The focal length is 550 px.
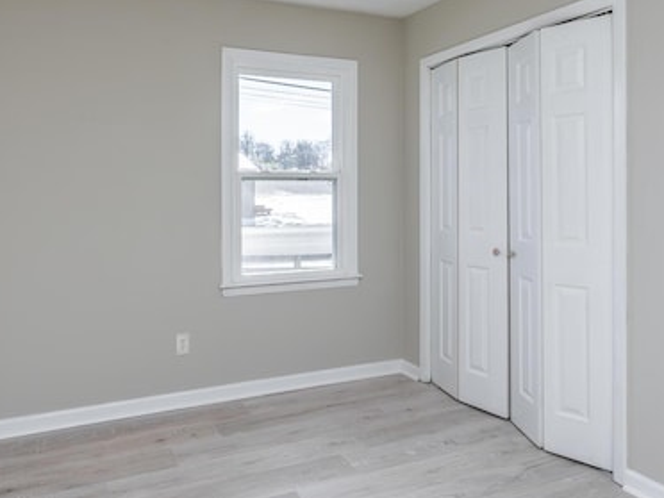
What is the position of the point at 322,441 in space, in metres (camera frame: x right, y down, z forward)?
(-0.07, 1.02, 3.07)

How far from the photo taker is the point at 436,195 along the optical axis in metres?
3.87

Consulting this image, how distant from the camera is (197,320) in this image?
136 inches

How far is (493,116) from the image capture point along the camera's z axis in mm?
3343

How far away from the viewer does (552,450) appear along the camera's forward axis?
305cm

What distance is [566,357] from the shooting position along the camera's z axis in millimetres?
2980

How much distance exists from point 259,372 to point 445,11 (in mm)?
2660

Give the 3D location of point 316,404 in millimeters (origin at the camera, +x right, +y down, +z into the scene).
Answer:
(-112, 964, 3568)

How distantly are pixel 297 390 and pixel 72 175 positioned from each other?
2.00 m

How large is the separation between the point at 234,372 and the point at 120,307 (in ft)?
2.84

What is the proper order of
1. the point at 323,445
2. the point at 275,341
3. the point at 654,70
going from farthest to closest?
the point at 275,341 > the point at 323,445 > the point at 654,70

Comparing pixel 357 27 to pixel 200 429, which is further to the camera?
pixel 357 27

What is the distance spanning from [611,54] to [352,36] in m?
1.73

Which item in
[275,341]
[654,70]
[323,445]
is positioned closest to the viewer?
[654,70]

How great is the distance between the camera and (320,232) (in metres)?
3.91

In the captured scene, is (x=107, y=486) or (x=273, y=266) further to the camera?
(x=273, y=266)

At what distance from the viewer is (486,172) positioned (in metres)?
3.43

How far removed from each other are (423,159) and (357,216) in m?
0.60

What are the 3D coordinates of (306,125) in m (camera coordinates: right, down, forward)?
(-0.19, -0.85, 3.77)

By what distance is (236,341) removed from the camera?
3.60m

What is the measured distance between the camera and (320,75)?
375 centimetres

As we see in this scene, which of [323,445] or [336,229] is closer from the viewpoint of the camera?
[323,445]

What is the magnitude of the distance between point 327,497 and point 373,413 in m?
0.97
